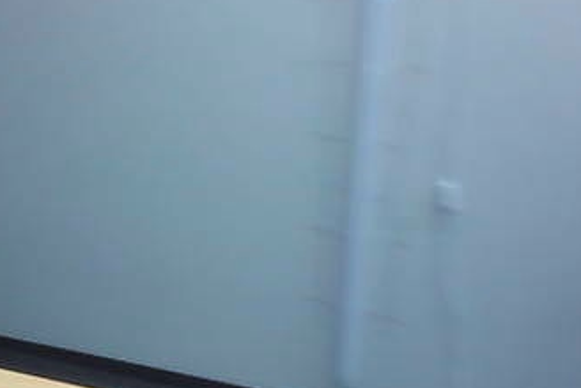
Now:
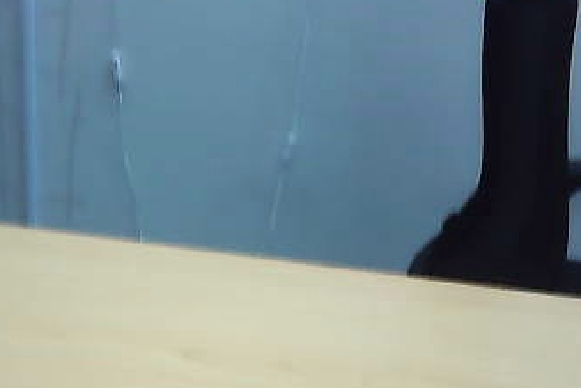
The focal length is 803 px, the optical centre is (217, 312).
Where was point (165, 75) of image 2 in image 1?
[495, 201]
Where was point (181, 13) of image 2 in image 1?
[517, 141]
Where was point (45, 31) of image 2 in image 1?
[372, 162]
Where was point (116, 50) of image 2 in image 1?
[443, 178]
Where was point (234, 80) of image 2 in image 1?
[573, 206]
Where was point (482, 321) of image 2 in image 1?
out of view
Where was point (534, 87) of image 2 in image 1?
out of view
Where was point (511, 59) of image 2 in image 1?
out of view
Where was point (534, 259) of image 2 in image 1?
out of view
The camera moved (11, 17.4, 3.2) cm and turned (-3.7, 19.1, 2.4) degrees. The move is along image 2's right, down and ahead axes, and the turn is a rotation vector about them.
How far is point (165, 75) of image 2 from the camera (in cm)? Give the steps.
Match in image 1: (495, 201)
Lens distortion: small
Corrected for the turn = (495, 201) rotated by (3.7, -19.1, -2.4) degrees = (213, 149)
Shift in y = 149 - 75 = 74 px
Pixels from centre = 149 - 312 = -163 px
Depth = (focal length · move down - pixels from centre · move ahead) / shift = (803 · 17.4 - (-163) · 3.2) / 74 = (13972.2 - (-521.6)) / 74 = 14493.8 / 74 = 195.9 cm
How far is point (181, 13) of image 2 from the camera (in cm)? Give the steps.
Match in image 1: (517, 141)
Lens distortion: small
Corrected for the turn = (517, 141) rotated by (3.7, -19.1, -2.4) degrees = (231, 92)
Shift in y = 92 - 13 = 79 px
Pixels from centre = 92 - 312 = -220 px
Depth = (focal length · move down - pixels from centre · move ahead) / shift = (803 · 17.4 - (-220) · 3.2) / 79 = (13972.2 - (-704)) / 79 = 14676.2 / 79 = 185.8 cm
